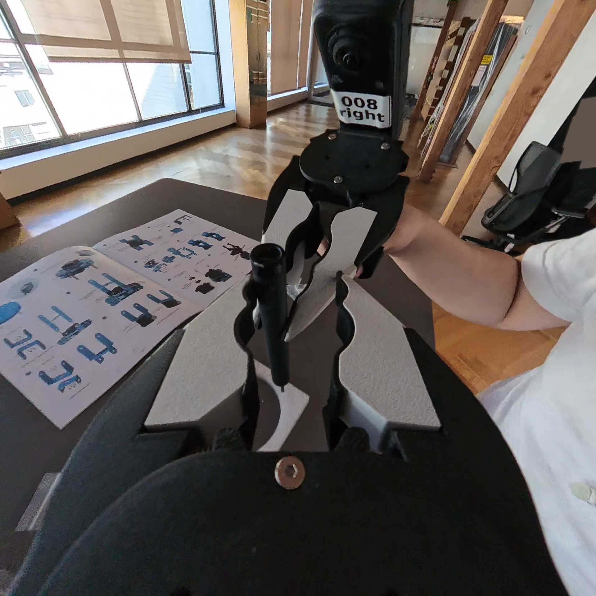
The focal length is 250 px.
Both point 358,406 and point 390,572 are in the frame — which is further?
point 358,406

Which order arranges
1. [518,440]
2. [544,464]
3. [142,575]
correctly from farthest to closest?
1. [518,440]
2. [544,464]
3. [142,575]

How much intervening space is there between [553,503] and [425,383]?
274 mm

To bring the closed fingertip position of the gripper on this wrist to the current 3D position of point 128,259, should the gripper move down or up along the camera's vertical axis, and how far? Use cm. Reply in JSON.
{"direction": "up", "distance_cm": 5.6}

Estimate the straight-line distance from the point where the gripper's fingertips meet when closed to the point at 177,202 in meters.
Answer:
0.618

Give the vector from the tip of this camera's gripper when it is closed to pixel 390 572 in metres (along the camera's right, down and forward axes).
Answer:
(0.015, 0.057, -0.114)

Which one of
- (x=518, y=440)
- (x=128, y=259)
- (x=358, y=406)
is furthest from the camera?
(x=128, y=259)

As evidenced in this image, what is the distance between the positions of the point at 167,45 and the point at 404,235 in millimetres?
5490

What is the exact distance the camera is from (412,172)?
4.344 m

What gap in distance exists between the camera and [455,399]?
0.223 feet

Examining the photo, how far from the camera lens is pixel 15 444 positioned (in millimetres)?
249

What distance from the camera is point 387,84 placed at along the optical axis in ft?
0.453

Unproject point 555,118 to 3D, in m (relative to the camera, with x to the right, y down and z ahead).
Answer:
(3.078, -2.149, 2.993)

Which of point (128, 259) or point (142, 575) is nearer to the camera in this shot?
point (142, 575)

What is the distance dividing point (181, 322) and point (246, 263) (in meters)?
0.176

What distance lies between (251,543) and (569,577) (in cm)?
32.4

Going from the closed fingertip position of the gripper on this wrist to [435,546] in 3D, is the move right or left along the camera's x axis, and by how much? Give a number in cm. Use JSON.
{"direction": "right", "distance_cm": 2.3}

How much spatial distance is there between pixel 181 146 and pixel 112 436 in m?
5.255

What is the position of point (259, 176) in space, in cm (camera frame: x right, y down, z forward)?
(-54.3, -173.9, 356.8)

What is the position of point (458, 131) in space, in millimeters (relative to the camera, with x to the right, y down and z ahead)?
(2754, -2860, 4294)

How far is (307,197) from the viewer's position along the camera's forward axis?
18.3cm

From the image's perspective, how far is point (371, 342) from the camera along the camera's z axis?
86mm

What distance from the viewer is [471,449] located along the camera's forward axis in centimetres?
5.7

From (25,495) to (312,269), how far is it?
1.064 feet

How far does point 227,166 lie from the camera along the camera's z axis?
372.1 cm

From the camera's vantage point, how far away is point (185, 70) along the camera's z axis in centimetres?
428.2

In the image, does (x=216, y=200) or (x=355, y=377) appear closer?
(x=355, y=377)
